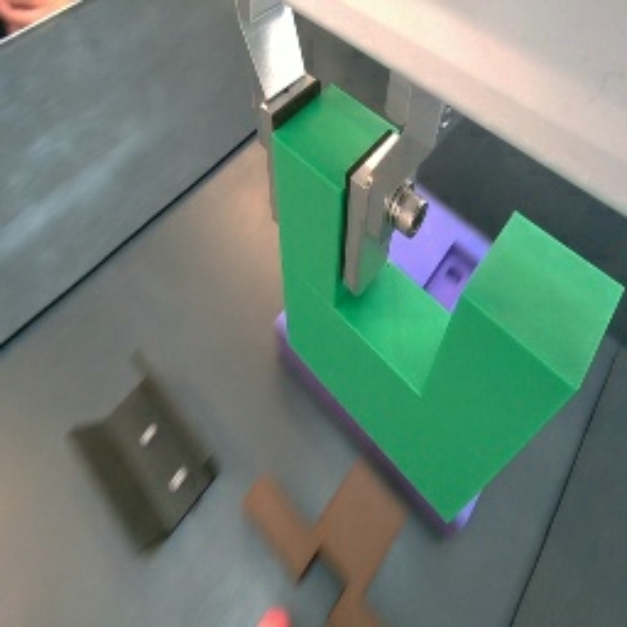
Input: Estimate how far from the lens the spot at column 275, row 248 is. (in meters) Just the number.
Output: 0.514
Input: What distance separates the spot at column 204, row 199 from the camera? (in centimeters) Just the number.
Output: 54.7
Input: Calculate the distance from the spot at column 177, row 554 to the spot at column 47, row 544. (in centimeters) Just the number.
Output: 12.5
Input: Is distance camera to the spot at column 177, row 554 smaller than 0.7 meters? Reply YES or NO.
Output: YES
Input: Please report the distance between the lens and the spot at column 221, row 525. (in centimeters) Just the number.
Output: 37.4
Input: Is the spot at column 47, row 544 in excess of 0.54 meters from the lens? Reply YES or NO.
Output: NO
